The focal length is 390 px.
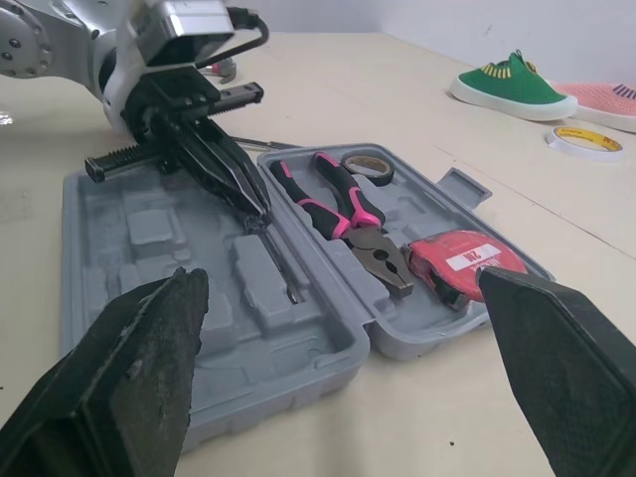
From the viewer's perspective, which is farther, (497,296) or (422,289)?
(422,289)

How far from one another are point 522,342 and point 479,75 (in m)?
0.60

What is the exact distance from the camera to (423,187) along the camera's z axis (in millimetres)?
304

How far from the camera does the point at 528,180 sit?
37.2 cm

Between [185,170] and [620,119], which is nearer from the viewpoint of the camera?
[185,170]

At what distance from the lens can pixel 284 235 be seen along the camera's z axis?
8.95 inches

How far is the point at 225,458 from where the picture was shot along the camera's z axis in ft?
0.47

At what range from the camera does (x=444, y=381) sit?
0.18m

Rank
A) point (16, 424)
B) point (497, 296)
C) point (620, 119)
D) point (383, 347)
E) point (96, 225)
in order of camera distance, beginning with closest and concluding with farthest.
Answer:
point (16, 424), point (497, 296), point (383, 347), point (96, 225), point (620, 119)

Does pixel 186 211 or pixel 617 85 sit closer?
pixel 186 211

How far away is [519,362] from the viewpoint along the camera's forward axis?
0.268 ft

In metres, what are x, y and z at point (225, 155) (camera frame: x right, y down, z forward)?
(-0.059, -0.054, 0.245)

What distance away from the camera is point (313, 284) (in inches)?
7.85

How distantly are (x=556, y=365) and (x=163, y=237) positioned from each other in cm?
19.6

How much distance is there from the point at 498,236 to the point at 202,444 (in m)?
0.20

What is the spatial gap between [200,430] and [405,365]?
0.09 metres

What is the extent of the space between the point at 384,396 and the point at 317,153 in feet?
0.67

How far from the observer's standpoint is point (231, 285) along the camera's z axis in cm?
19.8

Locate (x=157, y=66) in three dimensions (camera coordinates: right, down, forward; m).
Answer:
(-0.096, -0.104, 0.230)

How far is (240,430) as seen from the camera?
150 millimetres

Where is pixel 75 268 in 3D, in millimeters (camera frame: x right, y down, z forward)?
(-119, 13, 189)

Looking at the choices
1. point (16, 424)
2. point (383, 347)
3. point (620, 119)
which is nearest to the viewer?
point (16, 424)

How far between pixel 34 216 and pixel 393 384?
0.23m
